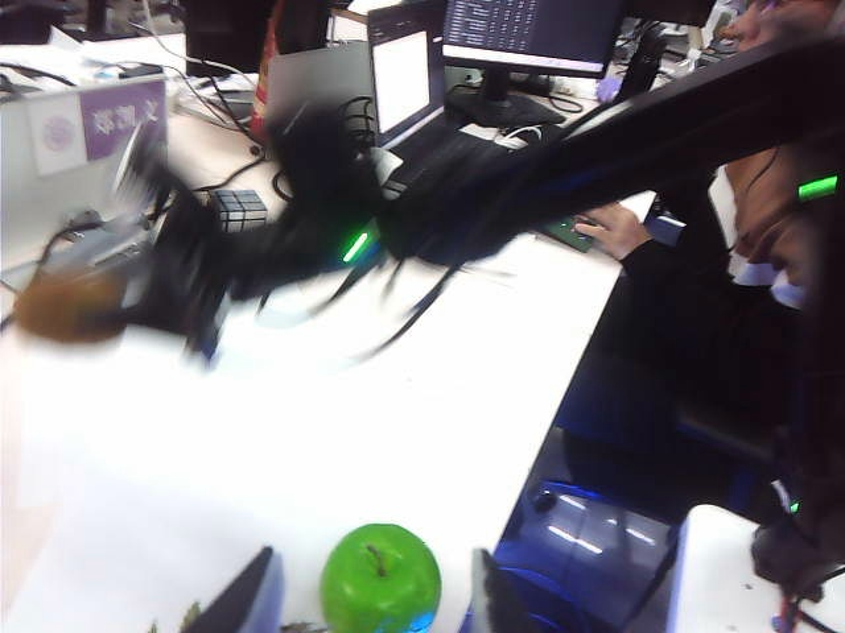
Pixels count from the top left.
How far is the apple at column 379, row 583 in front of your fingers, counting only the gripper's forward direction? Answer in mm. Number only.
184
